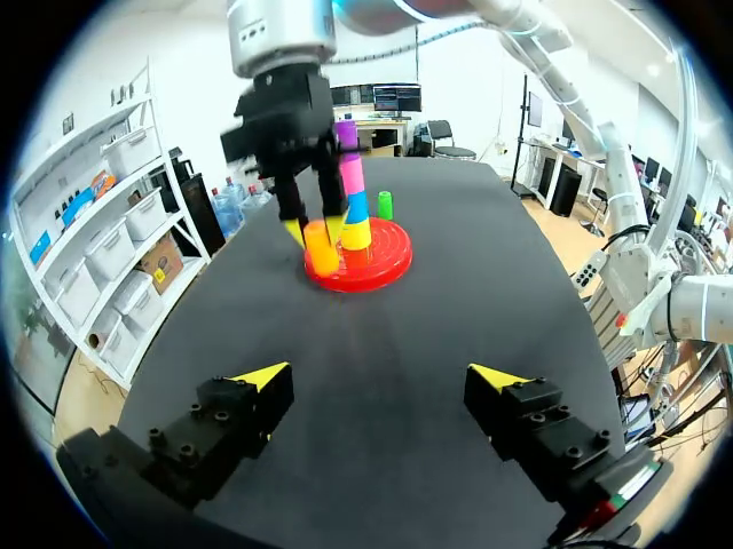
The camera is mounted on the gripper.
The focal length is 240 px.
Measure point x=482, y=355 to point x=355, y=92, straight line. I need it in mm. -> 3725
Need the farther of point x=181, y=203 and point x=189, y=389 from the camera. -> point x=181, y=203
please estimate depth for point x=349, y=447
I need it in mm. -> 180
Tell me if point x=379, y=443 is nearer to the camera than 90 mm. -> No.
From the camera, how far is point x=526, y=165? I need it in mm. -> 2766
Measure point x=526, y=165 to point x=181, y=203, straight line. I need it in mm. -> 4007
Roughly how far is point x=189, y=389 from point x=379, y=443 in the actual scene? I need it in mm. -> 238
